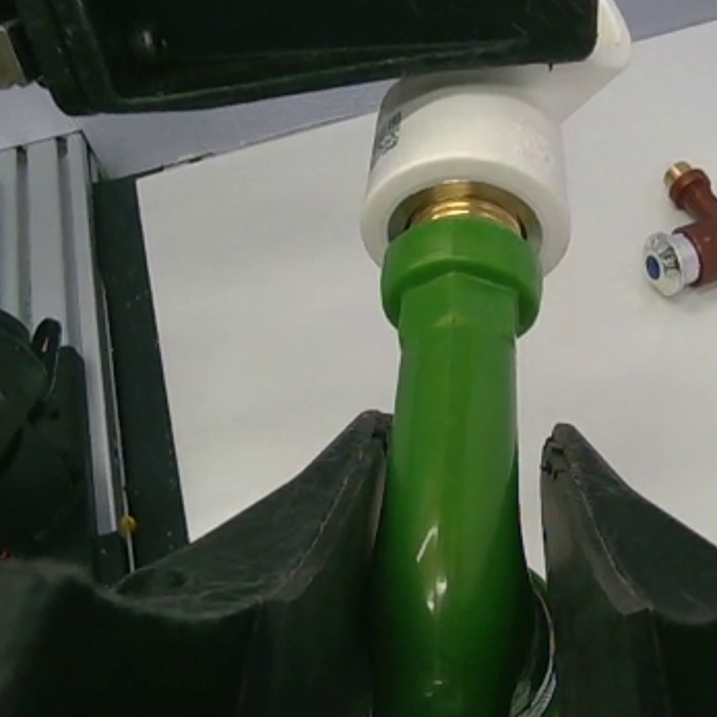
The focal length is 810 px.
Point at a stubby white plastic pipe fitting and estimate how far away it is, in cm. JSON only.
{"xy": [484, 127], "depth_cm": 13.8}
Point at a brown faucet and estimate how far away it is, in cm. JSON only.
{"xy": [709, 248], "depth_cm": 47.0}
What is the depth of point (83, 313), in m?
0.508
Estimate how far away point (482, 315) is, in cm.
12.9
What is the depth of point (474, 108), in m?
0.141
